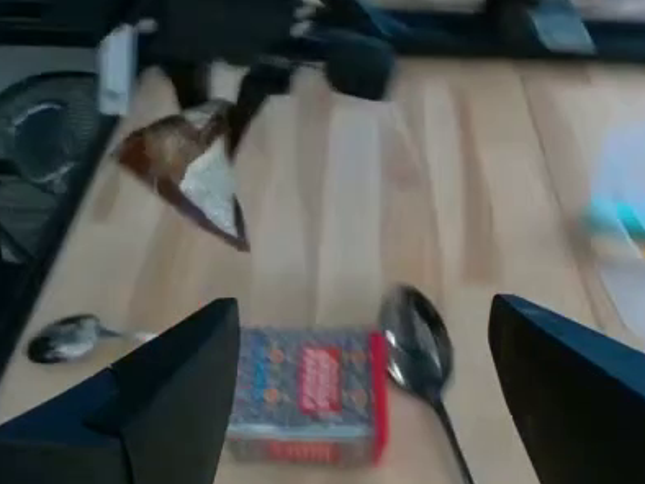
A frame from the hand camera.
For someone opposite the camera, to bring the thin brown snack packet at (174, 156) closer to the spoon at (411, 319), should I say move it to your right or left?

left

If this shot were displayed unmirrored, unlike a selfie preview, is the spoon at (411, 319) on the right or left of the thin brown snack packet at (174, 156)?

right

